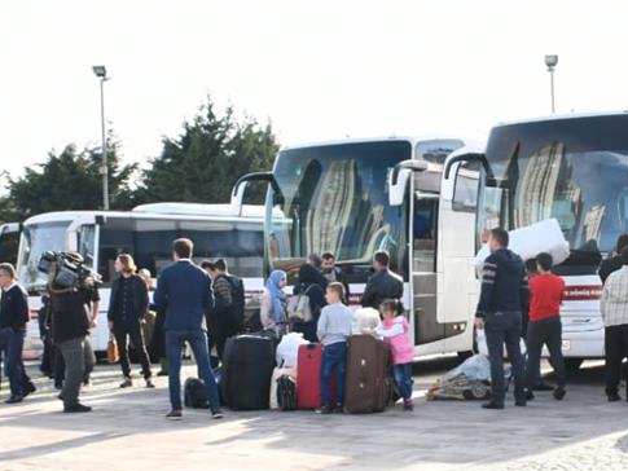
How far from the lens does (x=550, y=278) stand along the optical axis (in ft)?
47.7

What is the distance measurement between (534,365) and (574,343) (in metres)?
1.73

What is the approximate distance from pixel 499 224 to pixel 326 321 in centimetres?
356

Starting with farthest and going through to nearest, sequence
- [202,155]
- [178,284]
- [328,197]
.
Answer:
[202,155], [328,197], [178,284]

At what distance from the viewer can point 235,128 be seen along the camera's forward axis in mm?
57583

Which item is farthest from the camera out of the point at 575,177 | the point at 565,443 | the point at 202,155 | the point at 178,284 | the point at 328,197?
the point at 202,155

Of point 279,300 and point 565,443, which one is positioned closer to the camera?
point 565,443

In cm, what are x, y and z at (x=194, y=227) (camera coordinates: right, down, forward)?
(-268, -17, 2919)

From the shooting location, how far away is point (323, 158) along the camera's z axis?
1999 centimetres

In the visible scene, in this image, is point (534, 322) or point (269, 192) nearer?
point (534, 322)

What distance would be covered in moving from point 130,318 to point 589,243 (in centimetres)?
666

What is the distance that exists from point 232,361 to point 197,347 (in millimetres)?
967

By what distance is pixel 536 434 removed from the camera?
1149 cm

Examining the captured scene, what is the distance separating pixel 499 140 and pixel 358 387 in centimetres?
489

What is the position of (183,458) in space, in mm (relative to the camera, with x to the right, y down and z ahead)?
(-1126, 1940, 10881)

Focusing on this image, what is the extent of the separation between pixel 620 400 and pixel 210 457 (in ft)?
18.8

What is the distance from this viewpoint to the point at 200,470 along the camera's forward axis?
1013cm

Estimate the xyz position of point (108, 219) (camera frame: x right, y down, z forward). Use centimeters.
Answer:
(-425, -30, 2692)

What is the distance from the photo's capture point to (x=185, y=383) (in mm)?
15646

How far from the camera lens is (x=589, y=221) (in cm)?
1611

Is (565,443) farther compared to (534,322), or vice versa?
(534,322)

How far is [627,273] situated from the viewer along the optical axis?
13.4m

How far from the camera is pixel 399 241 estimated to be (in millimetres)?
18855
